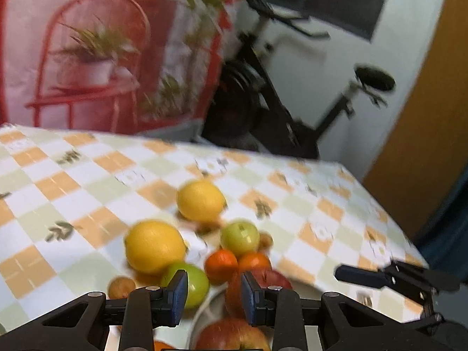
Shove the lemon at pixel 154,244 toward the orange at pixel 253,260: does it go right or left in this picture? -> Right
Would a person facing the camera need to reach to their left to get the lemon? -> No
